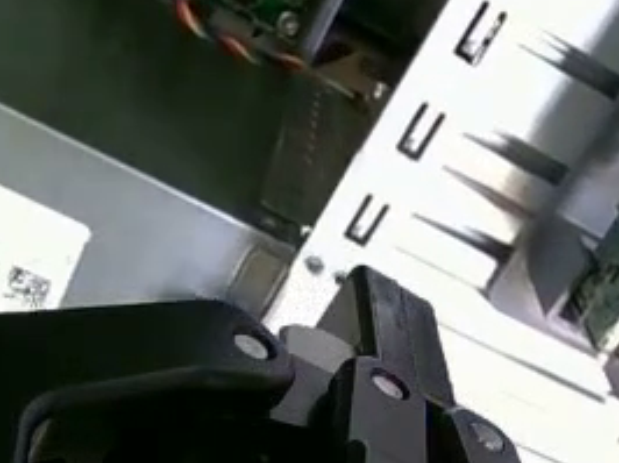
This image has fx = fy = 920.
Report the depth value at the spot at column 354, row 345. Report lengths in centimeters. 13.5 cm
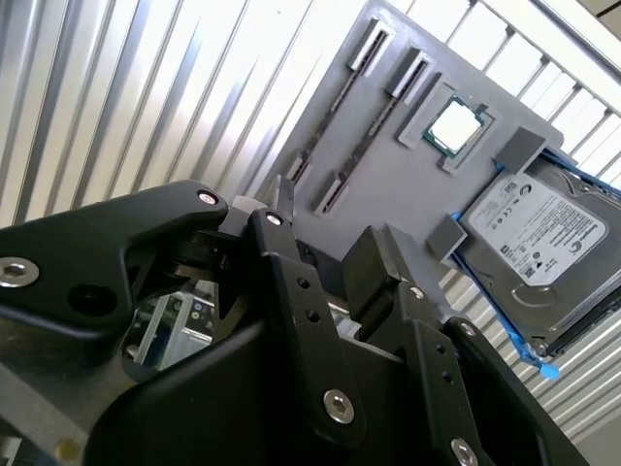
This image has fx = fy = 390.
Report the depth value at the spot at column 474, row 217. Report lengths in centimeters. 33.2 cm
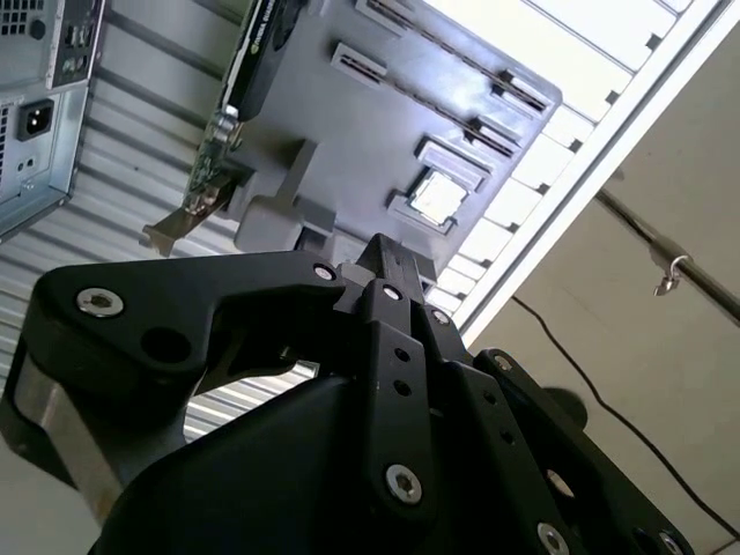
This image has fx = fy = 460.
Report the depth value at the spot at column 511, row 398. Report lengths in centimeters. 10.8 cm
